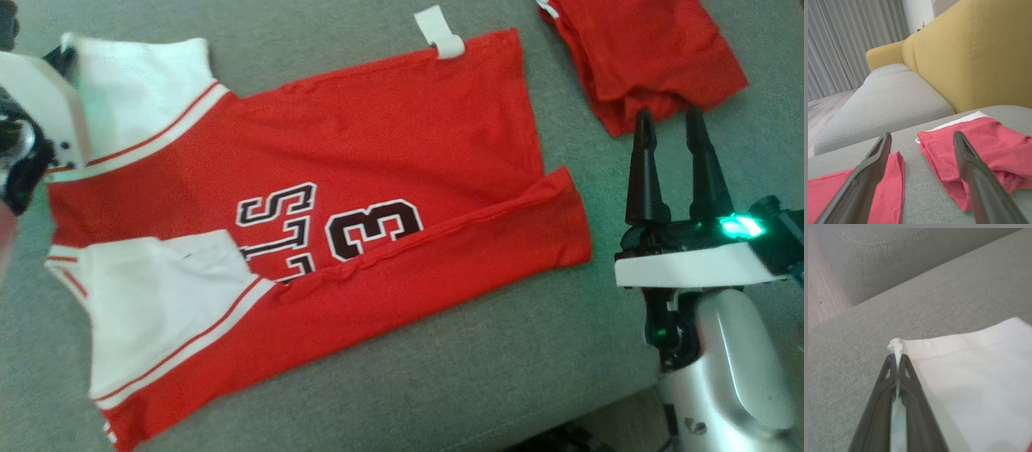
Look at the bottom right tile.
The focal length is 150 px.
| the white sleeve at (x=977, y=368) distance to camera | 12 cm |
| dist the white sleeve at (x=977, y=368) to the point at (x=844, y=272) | 31 cm |
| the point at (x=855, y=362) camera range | 13 cm |
